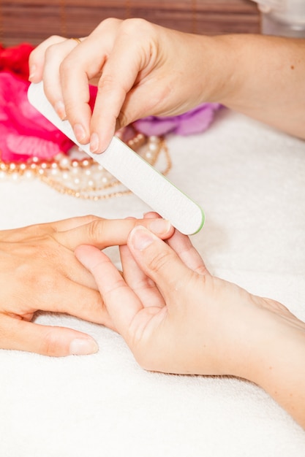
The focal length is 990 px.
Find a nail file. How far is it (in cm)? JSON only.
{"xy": [132, 172], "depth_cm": 72.5}
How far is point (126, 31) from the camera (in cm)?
78.3
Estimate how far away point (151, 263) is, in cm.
68.2
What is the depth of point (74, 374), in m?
0.706
